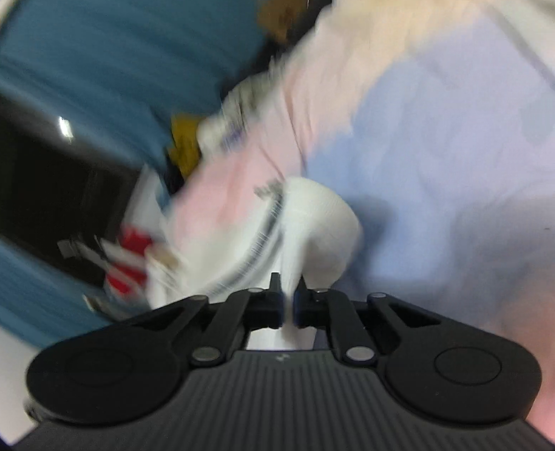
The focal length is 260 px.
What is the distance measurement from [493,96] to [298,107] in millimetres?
254

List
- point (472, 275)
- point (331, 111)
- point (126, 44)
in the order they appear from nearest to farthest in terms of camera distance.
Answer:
1. point (472, 275)
2. point (331, 111)
3. point (126, 44)

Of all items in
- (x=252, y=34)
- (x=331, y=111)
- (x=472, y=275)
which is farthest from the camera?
(x=252, y=34)

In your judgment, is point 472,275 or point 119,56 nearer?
point 472,275

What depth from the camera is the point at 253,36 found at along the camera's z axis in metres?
1.296

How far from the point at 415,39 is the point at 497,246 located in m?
0.230

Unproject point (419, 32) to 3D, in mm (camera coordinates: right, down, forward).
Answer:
(152, -208, 199)

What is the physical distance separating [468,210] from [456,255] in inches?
1.18

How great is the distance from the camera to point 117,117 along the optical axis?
114.1 cm

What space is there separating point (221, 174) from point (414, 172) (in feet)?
1.084

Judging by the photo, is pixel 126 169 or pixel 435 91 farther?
pixel 126 169

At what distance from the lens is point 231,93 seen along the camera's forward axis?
1.064 meters

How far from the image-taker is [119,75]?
1.095 metres

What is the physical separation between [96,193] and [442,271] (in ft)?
5.998

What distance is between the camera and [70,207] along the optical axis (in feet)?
4.504

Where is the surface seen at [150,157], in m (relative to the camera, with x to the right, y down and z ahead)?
(-0.666, -0.349, 1.247)

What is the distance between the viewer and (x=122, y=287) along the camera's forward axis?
51.13 inches

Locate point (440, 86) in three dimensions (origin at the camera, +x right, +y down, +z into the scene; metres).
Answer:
(0.138, -0.118, 0.171)

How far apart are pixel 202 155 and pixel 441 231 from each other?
99.6 cm

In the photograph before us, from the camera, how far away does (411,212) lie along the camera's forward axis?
6.67 inches

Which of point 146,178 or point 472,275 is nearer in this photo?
point 472,275

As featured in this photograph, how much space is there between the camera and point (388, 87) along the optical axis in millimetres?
222

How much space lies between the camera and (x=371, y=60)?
252mm
